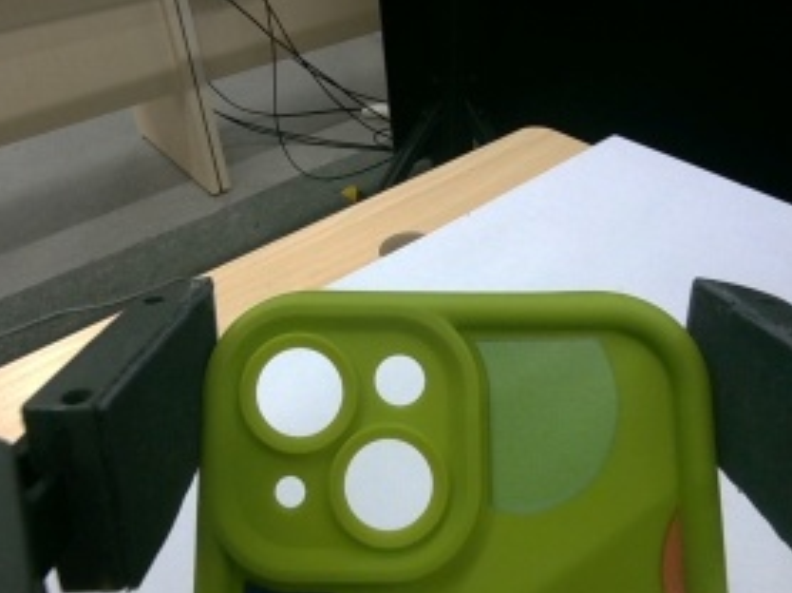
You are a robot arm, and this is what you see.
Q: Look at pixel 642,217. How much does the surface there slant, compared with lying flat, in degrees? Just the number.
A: 6
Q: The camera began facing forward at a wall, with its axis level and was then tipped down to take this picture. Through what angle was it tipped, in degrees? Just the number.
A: 37
